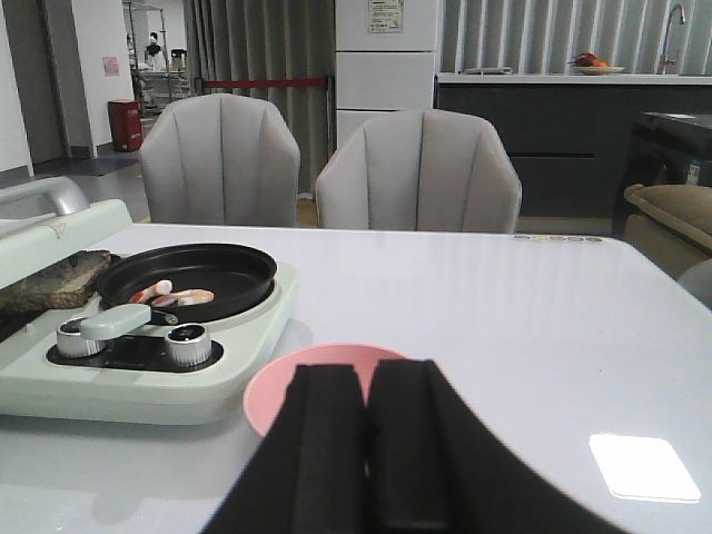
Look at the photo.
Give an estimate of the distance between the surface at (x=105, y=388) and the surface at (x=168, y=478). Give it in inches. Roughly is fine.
3
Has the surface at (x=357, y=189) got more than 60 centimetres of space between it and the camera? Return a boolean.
true
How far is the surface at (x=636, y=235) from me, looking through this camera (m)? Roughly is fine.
1.57
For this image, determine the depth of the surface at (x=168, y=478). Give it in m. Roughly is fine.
0.38
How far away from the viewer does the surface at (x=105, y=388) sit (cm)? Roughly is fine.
38
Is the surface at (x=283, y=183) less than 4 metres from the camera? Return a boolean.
true
